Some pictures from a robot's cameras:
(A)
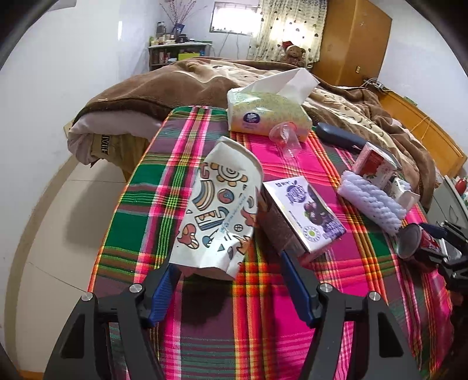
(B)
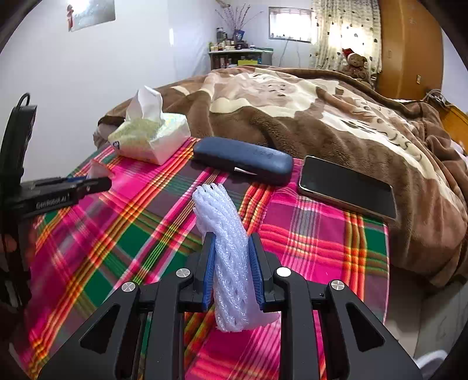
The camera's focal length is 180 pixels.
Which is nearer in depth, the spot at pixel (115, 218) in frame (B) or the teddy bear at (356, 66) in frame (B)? the spot at pixel (115, 218) in frame (B)
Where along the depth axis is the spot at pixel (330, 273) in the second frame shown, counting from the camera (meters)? 0.140 meters
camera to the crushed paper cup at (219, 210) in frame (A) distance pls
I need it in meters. 0.105 meters
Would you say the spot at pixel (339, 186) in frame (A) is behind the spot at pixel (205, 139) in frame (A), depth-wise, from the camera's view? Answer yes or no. no
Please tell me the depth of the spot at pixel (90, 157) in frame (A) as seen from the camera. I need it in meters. 0.445 meters
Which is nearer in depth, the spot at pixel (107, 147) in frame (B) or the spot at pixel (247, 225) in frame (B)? the spot at pixel (247, 225) in frame (B)
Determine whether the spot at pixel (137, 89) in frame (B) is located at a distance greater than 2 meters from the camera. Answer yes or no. no
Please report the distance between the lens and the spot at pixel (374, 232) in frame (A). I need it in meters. 0.176 meters
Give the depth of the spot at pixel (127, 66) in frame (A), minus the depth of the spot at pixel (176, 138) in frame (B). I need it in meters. 0.824 meters
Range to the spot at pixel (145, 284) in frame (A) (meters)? 0.076 meters
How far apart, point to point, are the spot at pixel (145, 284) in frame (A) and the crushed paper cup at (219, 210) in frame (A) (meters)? 0.058 meters
